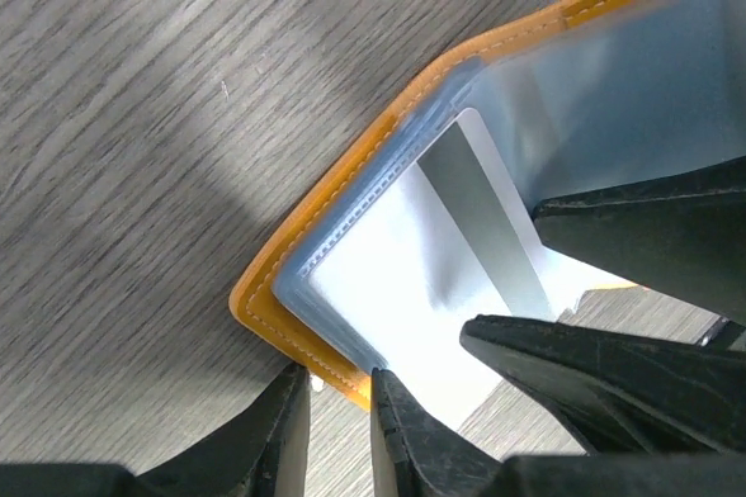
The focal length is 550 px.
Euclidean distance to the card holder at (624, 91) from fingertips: 4.0 in
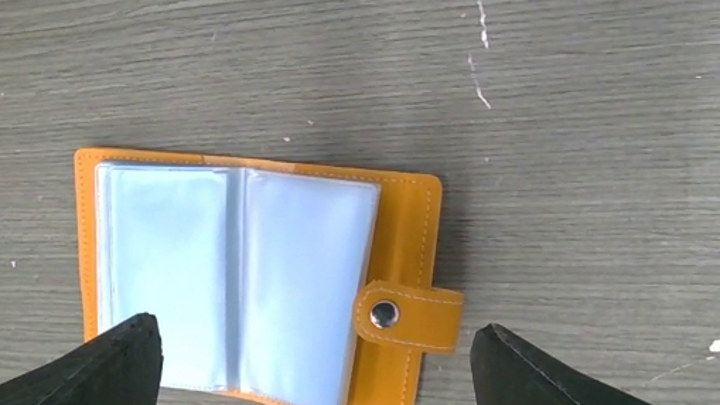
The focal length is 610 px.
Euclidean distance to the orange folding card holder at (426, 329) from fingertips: 2.5 in
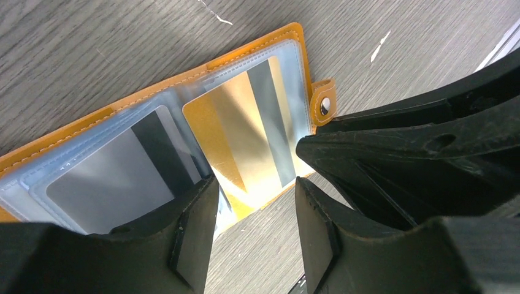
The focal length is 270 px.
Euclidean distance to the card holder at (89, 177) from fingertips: 3.1 in
